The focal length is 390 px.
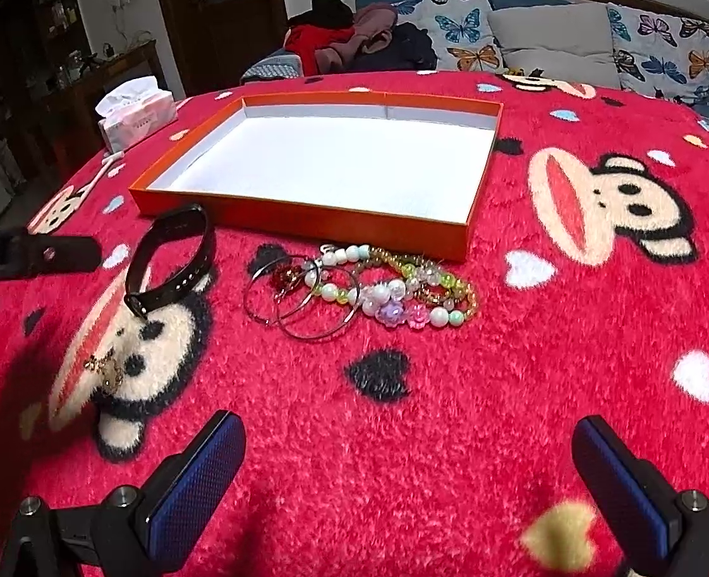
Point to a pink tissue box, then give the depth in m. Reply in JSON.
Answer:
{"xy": [137, 112], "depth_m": 0.482}

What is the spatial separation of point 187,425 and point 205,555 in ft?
0.219

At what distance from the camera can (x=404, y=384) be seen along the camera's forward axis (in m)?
0.177

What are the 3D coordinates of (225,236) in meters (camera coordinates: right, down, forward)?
(-0.098, -0.039, 0.281)

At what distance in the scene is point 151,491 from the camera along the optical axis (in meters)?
0.070

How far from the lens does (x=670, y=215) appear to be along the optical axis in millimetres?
218

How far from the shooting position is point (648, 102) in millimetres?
371

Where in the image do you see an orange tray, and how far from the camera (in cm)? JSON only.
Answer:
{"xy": [304, 216], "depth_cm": 24.9}

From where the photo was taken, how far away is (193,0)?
1936 millimetres

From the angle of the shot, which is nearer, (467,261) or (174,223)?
(467,261)

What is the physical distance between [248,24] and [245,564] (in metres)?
2.700

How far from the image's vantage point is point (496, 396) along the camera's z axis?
0.536 ft

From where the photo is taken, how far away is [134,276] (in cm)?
26.0

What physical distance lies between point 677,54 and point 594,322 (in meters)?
1.962

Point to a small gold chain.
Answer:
[105,368]

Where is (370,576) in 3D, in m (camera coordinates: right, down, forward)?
(0.002, 0.109, 0.118)

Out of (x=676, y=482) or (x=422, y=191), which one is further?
(x=422, y=191)

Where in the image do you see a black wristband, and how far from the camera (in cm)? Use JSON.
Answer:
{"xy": [172, 260], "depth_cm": 27.4}

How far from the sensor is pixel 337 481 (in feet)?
0.488

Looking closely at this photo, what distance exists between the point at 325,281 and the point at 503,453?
142mm

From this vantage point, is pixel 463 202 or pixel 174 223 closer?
pixel 463 202
